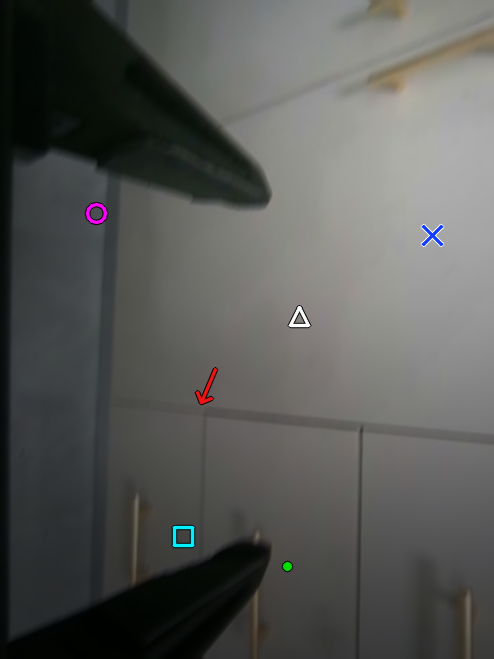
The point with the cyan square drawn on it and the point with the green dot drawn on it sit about 16 cm from each other.
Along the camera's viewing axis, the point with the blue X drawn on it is 42 cm out.
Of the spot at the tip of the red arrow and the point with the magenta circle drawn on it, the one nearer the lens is the spot at the tip of the red arrow.
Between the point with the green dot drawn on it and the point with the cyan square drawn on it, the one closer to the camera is the point with the green dot drawn on it.
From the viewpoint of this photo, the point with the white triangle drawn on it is 50 cm away.
